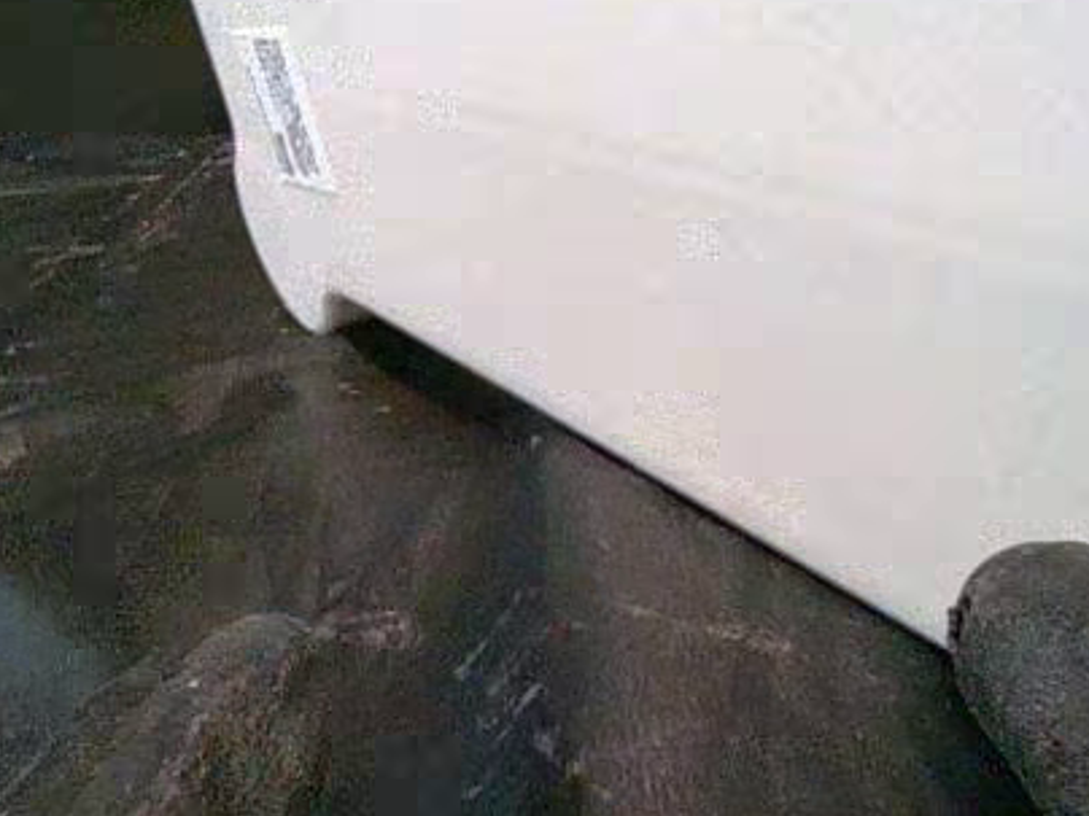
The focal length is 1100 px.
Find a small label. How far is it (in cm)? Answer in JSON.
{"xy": [287, 109], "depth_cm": 22.0}
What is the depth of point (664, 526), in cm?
17.6
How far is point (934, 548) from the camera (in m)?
0.126
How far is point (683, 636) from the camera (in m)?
0.156
